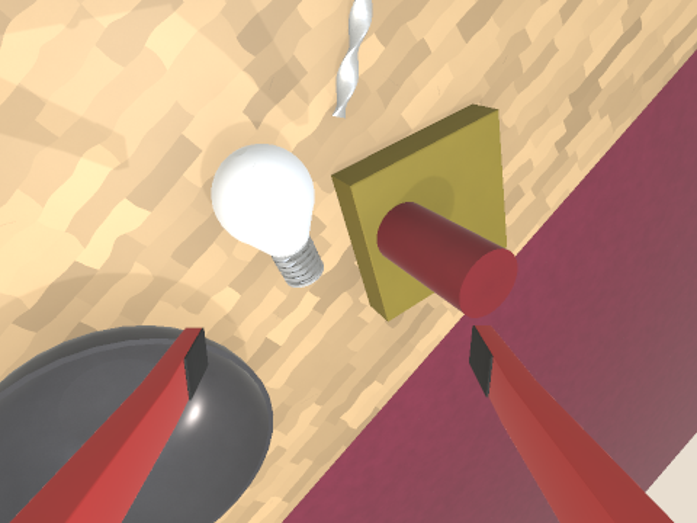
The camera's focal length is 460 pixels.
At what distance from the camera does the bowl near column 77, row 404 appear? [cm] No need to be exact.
27 centimeters
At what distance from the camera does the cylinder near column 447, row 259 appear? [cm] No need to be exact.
25 centimeters
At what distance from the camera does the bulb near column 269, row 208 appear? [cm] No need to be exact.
22 centimeters
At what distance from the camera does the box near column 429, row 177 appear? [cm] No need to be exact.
30 centimeters
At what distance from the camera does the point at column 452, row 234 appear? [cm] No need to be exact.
26 centimeters
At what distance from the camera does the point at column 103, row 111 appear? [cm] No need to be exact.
22 centimeters
